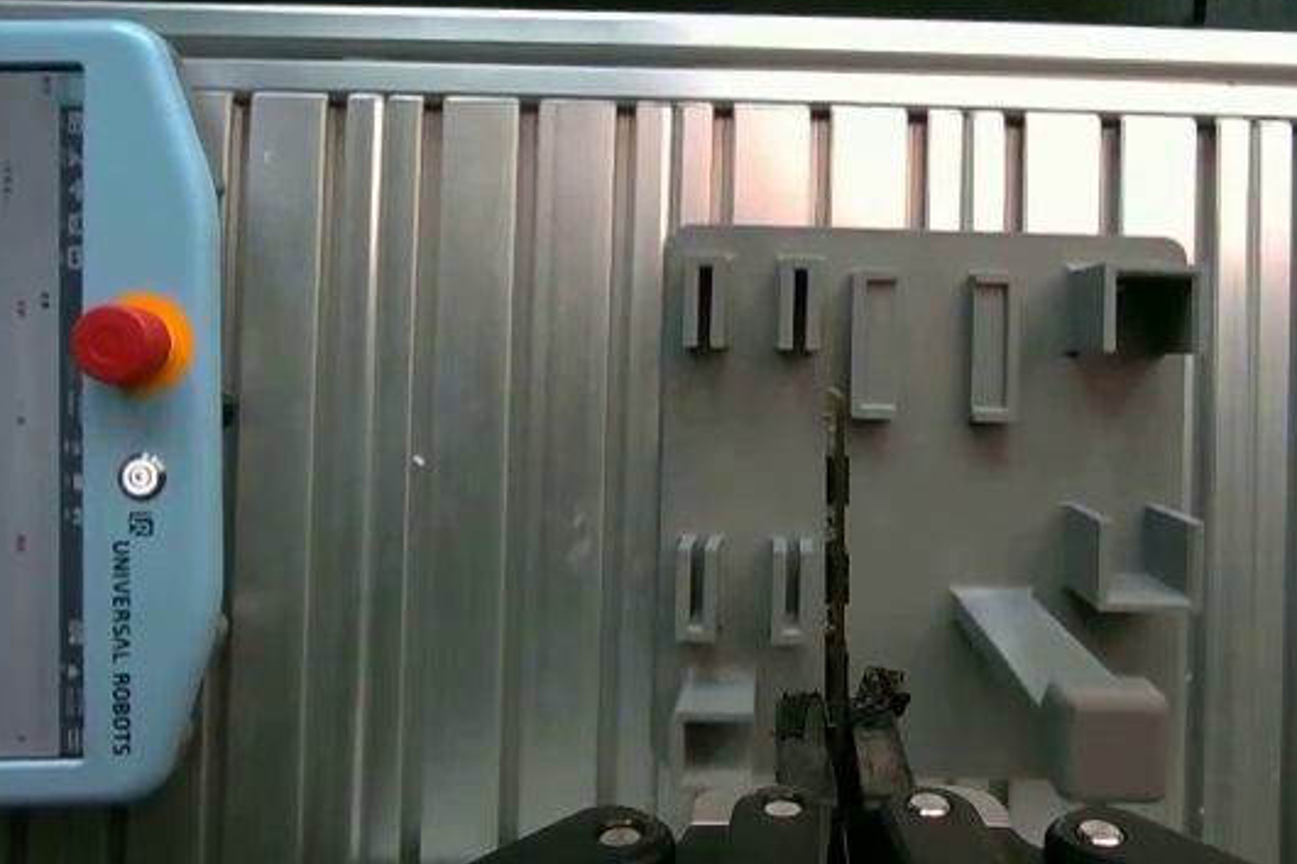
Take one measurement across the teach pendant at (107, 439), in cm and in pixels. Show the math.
Actual size ≈ 29.0 cm
Endpoints: (107, 20), (107, 801)
Size in pixels = 801 - 20 = 781 px
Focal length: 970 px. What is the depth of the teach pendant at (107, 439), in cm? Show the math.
Depth = focal length × actual size / size in pixels = 970 × 29.0 / 781 = 36.0 cm
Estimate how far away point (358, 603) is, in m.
0.39
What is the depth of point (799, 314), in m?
0.38
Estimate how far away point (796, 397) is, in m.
0.39
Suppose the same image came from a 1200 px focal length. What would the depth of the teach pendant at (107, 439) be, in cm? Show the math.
Depth = focal length × actual size / size in pixels = 1200 × 29.0 / 781 = 44.6 cm
